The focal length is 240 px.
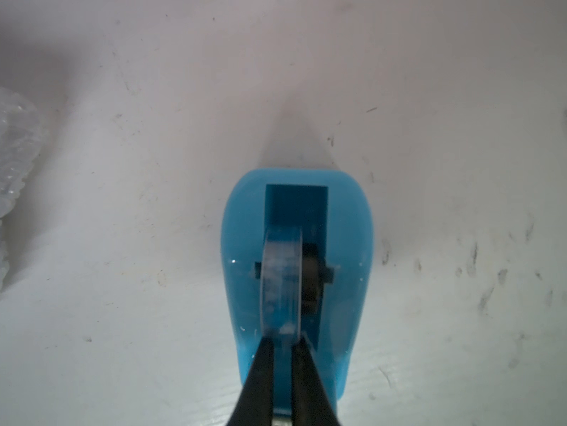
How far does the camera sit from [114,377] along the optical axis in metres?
0.134

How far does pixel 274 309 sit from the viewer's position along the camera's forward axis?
3.15 inches

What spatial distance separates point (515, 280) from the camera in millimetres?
117

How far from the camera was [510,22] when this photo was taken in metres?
0.111

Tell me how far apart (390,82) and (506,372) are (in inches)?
5.69

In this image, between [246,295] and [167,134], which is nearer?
[246,295]

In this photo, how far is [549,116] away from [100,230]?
0.231 m

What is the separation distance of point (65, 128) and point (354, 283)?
164mm

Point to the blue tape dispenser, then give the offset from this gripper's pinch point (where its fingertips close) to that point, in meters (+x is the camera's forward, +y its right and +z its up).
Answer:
(347, 258), offset (-0.013, 0.022, 0.035)

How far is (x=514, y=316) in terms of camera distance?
0.117m

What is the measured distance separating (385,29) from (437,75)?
3.2 cm

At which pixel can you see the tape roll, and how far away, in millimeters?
(281, 280), 79 millimeters

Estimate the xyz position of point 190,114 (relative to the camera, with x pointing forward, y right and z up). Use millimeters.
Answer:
(123, -48, 48)

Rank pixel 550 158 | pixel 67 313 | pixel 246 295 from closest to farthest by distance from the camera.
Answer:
pixel 246 295, pixel 550 158, pixel 67 313

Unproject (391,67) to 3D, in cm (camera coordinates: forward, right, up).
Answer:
(11.5, 5.2, 6.5)

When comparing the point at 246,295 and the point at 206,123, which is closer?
the point at 246,295

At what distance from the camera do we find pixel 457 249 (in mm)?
117

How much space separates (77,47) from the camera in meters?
0.125

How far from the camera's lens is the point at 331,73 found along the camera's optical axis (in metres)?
0.117
